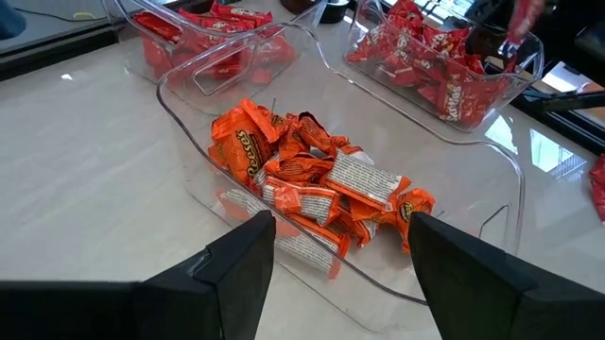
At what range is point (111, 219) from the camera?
246mm

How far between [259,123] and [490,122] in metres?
0.390

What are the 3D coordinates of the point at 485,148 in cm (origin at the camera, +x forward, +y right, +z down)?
(43.6, 25.8, -3.5)

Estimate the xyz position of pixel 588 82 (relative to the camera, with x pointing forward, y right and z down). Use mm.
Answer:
(718, 671, -215)

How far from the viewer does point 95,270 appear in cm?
22.2

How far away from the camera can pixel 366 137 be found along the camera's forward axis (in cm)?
38.4

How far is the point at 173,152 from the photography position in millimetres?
300

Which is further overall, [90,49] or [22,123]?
[90,49]

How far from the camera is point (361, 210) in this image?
27.0cm

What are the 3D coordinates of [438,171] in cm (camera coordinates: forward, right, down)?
(38.1, 16.6, -0.2)

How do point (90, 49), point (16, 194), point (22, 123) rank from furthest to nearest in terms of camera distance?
point (90, 49) → point (22, 123) → point (16, 194)

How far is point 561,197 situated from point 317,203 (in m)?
0.375

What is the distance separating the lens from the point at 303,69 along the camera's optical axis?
435mm

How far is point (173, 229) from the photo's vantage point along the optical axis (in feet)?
0.838

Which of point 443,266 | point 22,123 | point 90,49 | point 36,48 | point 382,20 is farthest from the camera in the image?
point 382,20

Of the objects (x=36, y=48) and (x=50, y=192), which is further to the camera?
(x=36, y=48)

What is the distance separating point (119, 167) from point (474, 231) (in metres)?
0.367

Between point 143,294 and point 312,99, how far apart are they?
1.250 feet

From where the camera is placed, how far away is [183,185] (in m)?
0.281

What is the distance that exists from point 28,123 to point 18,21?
15.3 cm

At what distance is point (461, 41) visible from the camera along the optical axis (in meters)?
0.429

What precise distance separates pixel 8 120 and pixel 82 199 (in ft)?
0.367

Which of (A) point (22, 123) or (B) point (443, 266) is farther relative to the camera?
(A) point (22, 123)
